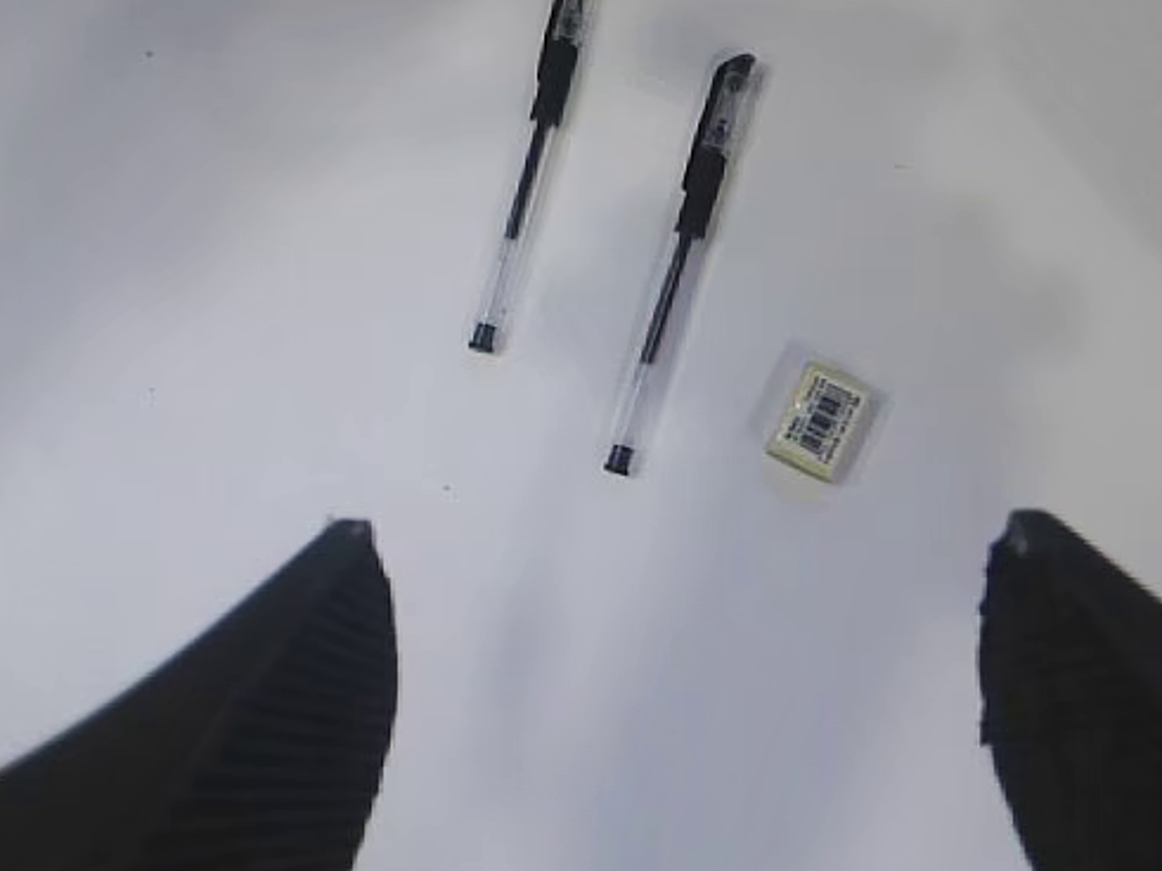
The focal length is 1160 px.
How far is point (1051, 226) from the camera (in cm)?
38.5
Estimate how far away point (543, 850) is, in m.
0.339
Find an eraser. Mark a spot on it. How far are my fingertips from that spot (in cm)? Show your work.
Where the fingertips would meet: at (680, 549), depth ≈ 12.1 cm
Eraser: at (822, 420), depth ≈ 36.0 cm
Forward = object depth - fingertip depth = 36.0 - 12.1 = 23.9 cm
Right of the fingertips ≈ 4.2 cm
Down from the fingertips ≈ 1.0 cm
Distance = √(forward² + right² + down²) = √(23.9² + 4.2² + 1.0²) = 24.3 cm
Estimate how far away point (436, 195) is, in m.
0.399
